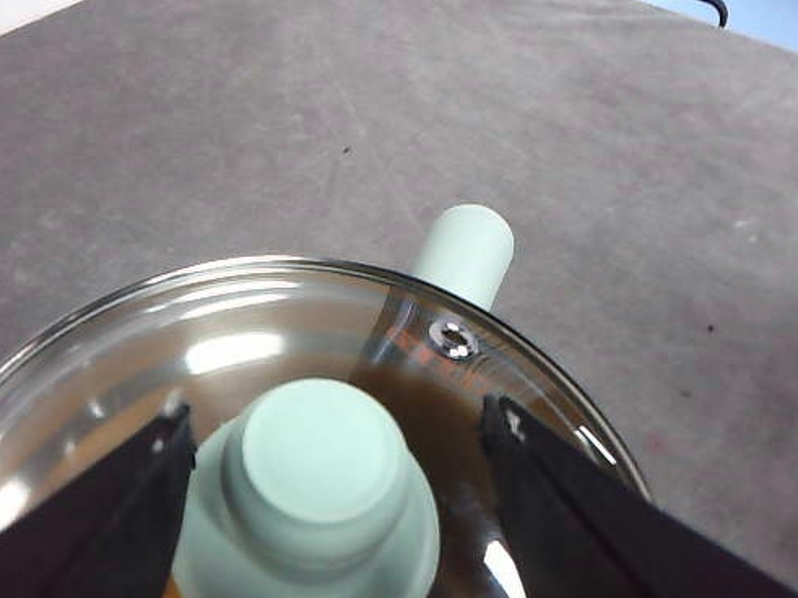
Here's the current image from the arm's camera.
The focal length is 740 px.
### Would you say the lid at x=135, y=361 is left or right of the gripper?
left

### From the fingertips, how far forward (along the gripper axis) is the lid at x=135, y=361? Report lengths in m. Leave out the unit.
0.057

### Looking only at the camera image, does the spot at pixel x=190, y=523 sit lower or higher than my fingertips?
lower

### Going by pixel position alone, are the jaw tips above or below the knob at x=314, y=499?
above

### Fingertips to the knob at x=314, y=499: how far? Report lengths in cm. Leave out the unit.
1.3

